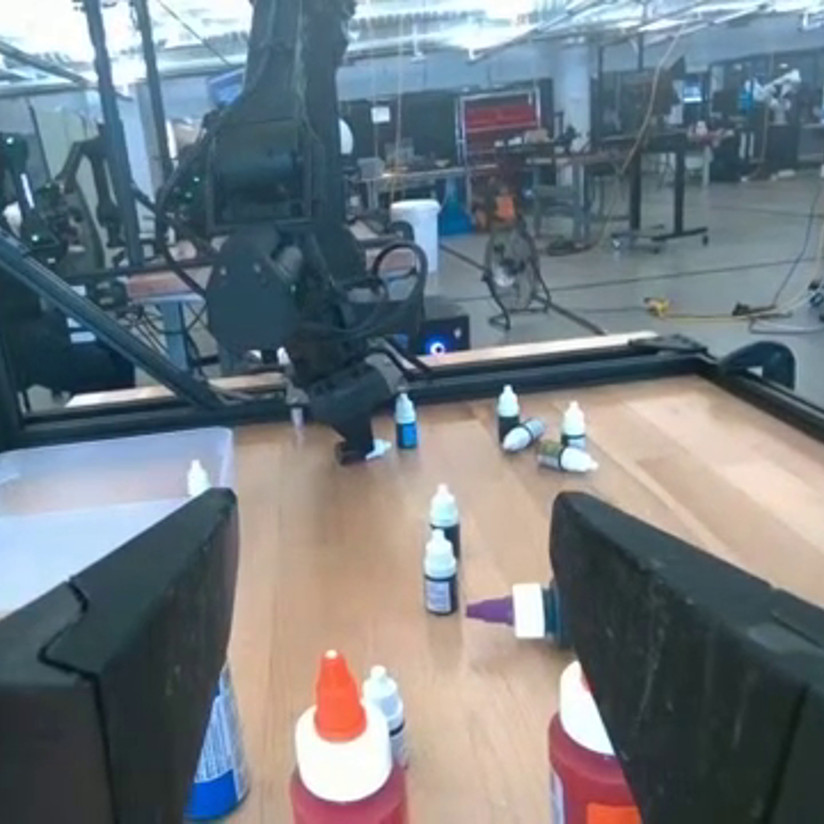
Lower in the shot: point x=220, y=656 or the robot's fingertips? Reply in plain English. In the shot, point x=220, y=656 appears lower than the robot's fingertips.
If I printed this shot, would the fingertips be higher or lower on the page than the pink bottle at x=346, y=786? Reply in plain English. In the shot, the fingertips appear higher than the pink bottle at x=346, y=786.
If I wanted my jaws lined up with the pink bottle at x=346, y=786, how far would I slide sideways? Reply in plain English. About 0.6 centimeters to the left.
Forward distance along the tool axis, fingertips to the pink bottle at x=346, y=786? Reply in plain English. 5.9 centimeters forward.
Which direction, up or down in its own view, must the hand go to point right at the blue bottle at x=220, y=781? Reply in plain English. Go down.
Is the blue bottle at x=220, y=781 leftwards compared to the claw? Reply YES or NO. YES.
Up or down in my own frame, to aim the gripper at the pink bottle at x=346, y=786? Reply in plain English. Move the gripper down.
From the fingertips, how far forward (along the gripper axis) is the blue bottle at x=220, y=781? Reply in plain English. 13.0 centimeters or so.
